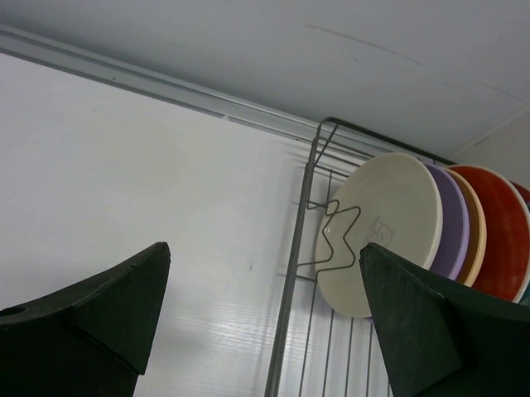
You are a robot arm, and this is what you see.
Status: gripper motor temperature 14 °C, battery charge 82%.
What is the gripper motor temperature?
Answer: The gripper motor temperature is 14 °C.
Should the TCP slide left or right to align with the cream plate at [389, 223]? Return JSON.
Answer: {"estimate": "right"}
left or right of the gripper, the metal rail at [166, 83]? Return JSON.
Answer: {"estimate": "left"}
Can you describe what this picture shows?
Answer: Several round plates in different colours stand on edge in a dark wire rack on a pale surface, with two black gripper fingers at the bottom of the view.
Teleop check — nudging the hand 80 cm forward, would it still be short of the metal rail at [166, 83]? Return JSON.
Answer: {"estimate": false}
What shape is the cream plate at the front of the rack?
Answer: The cream plate is round.
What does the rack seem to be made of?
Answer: Dark metal wire
